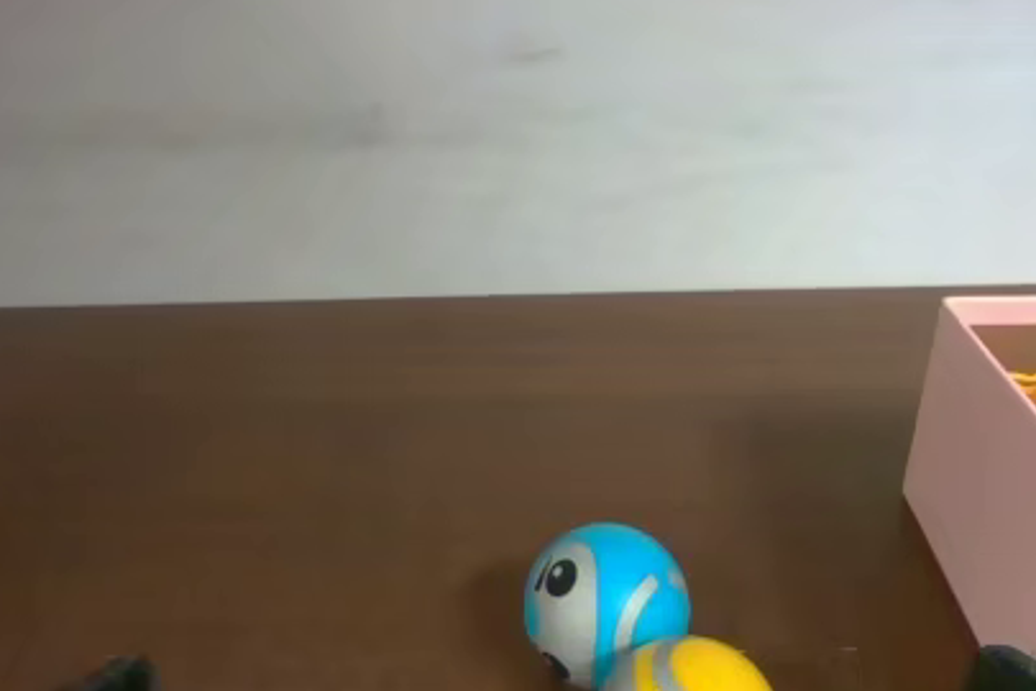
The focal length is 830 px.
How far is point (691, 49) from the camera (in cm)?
54.6
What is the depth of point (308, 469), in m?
0.439
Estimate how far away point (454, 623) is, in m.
0.339
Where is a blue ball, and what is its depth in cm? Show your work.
Position in the image: (607, 595)
Opposite edges: (532, 642), (671, 555)
Size in pixels = sqrt((671 - 532)**2 + (642 - 555)**2) = 164 px
True size ~ 5.7 cm
Distance = focal length * true size / size in pixels = 830 * 5.7 / 164 = 28.8 cm
